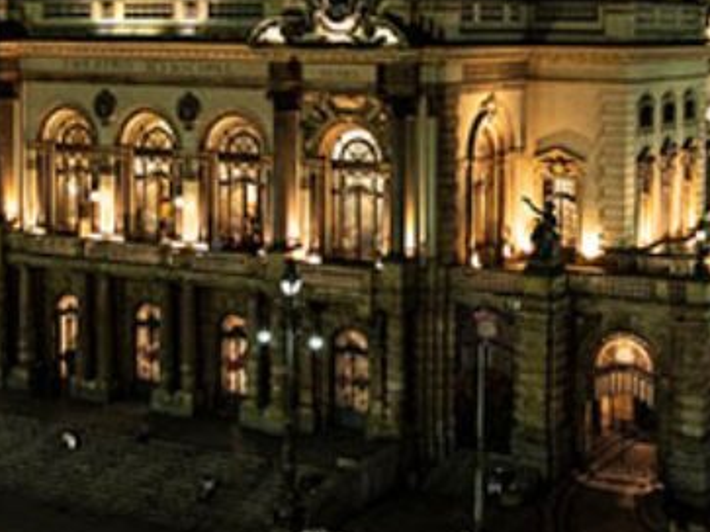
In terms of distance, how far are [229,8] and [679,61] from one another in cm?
2003

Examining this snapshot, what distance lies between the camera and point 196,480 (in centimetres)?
6623

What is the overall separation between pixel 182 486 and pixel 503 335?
13485 mm

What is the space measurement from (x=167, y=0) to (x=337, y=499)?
22.7m

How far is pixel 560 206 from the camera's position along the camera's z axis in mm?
73370

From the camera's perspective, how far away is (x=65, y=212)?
78.2 m

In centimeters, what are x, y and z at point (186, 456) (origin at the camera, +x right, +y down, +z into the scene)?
(-644, 729, 6795)

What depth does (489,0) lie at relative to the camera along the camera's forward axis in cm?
7004

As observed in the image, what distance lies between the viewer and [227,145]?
239ft

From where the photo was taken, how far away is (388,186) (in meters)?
67.9

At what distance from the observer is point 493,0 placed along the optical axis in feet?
231

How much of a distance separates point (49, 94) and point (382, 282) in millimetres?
19467

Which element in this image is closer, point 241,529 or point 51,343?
point 241,529

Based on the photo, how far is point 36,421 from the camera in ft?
239

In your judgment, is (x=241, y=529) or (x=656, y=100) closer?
(x=241, y=529)

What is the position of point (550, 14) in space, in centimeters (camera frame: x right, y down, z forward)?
(809, -1038, 7254)

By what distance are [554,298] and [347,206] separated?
922 centimetres

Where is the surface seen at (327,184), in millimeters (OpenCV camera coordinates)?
(-1078, -3199, 69431)

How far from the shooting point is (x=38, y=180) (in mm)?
78332

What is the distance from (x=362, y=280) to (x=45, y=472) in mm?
14413
